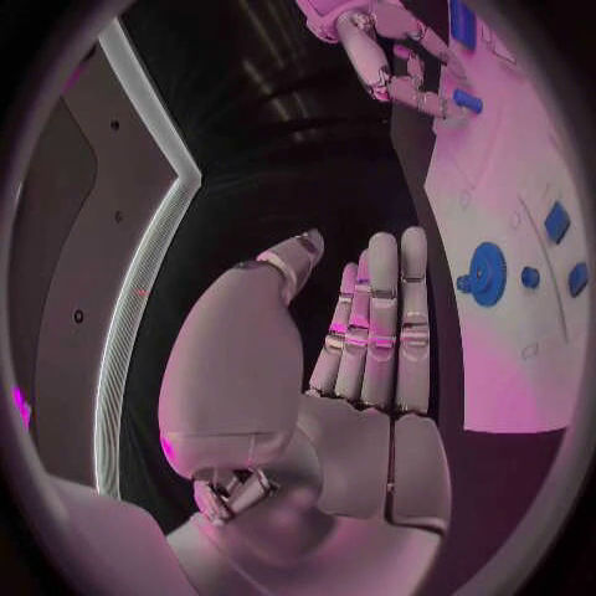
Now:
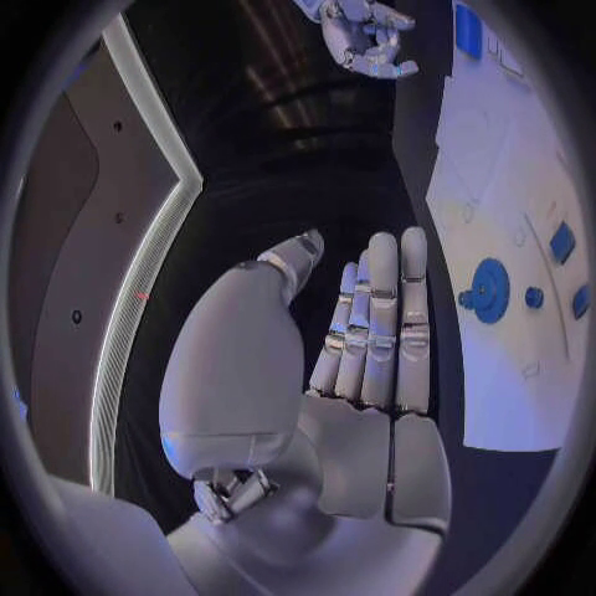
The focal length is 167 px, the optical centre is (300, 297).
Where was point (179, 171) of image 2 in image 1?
[177, 168]
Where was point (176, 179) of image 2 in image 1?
[175, 175]
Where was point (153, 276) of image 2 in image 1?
[154, 273]
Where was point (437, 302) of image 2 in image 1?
[437, 290]
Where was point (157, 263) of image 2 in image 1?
[157, 261]
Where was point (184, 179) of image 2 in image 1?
[182, 175]
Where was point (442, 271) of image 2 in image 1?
[441, 258]
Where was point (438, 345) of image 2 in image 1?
[438, 332]
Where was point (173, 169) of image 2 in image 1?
[171, 165]
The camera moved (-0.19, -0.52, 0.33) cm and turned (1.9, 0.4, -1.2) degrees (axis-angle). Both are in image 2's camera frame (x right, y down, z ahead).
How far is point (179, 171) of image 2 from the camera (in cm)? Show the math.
Match in image 1: (177, 168)
Lens distortion: too large to triangulate
Depth ≈ 116.3 cm
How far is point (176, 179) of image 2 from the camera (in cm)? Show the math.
Match in image 1: (175, 175)
Lens distortion: too large to triangulate
Depth ≈ 118.5 cm
